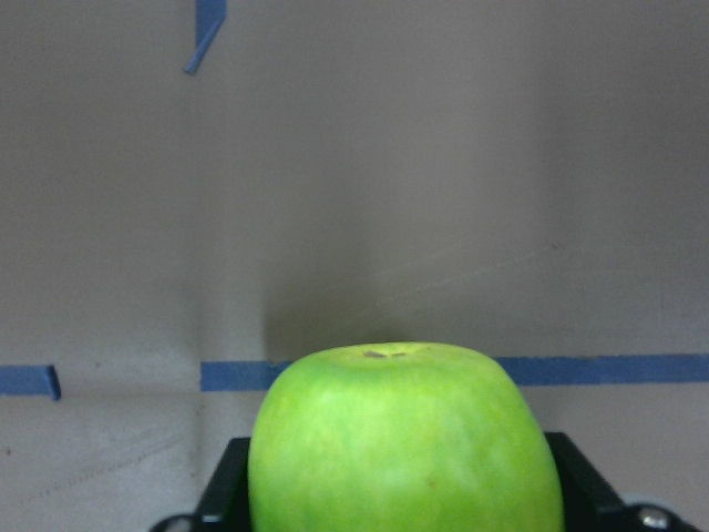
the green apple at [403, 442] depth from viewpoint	11.4 cm
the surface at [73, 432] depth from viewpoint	17.3 cm
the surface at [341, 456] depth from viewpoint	11.4 cm
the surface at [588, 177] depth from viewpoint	17.2 cm
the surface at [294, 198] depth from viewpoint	17.0 cm
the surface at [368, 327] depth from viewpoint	17.3 cm
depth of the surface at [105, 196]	16.9 cm
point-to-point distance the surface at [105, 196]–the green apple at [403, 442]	12.4 cm
